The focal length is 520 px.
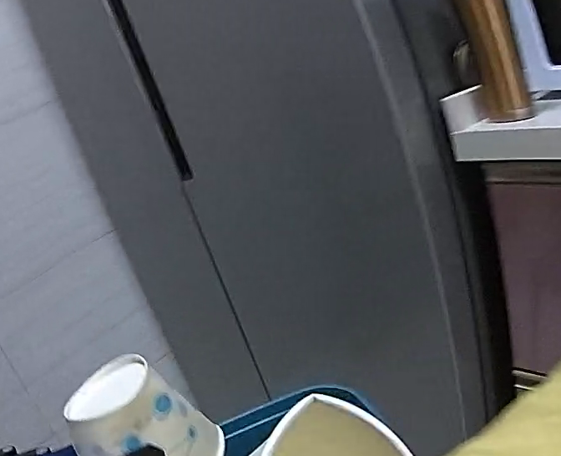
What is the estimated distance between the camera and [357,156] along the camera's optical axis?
645 millimetres

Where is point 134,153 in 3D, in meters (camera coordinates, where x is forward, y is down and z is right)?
(1.031, -0.164, -0.297)

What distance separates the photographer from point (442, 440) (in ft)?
2.382

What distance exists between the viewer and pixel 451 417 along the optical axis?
27.46 inches

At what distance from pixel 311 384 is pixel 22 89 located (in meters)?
0.992

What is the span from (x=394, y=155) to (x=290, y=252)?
27.6cm

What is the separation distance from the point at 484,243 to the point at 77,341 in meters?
0.995

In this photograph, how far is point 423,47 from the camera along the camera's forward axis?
24.57 inches

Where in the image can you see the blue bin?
(285, 403)

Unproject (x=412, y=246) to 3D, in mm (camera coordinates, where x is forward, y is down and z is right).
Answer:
(639, 20, 168)

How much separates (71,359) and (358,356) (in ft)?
2.559

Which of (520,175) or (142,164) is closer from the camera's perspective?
(520,175)

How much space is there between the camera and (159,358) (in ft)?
4.371

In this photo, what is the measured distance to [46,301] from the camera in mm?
1166

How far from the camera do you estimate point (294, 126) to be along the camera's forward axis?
69.9cm

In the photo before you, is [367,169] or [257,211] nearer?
[367,169]

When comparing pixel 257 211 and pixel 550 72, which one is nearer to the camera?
pixel 550 72

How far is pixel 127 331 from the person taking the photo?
128.6 cm
